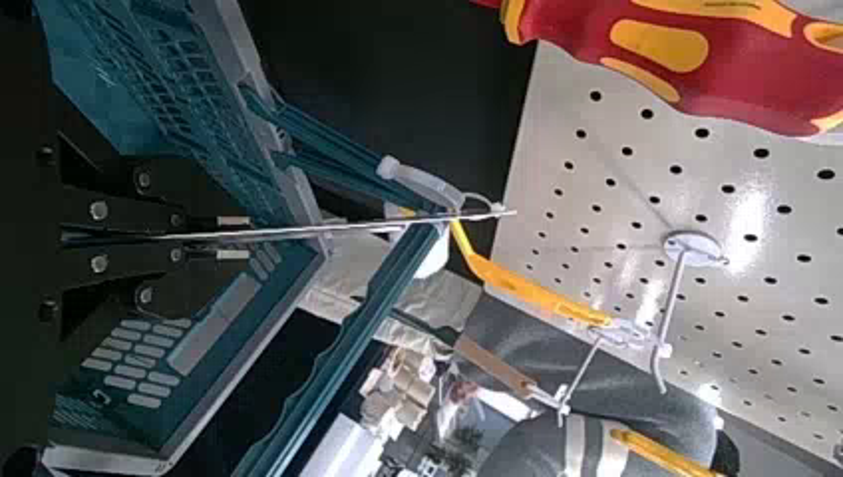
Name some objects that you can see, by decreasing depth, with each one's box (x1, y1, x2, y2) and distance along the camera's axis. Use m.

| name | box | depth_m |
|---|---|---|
| white metal hook | [650, 233, 728, 394] | 0.288 |
| yellow plastic handle tool | [451, 221, 612, 328] | 0.282 |
| teal plastic crate | [36, 0, 324, 475] | 0.278 |
| red and yellow tool | [475, 0, 843, 137] | 0.110 |

